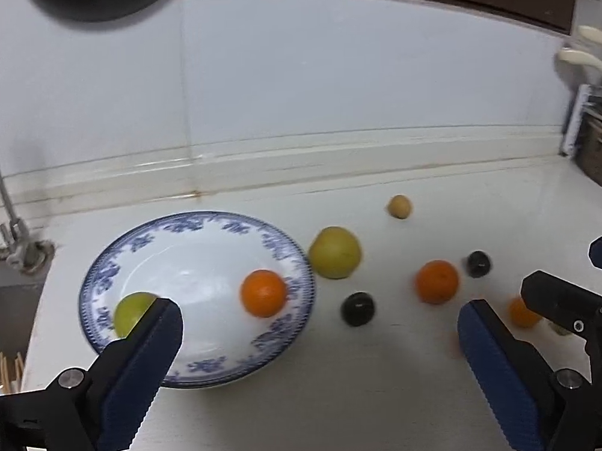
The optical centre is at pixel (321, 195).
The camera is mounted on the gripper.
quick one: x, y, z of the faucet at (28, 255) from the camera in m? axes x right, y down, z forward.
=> (-0.334, 0.062, 0.324)
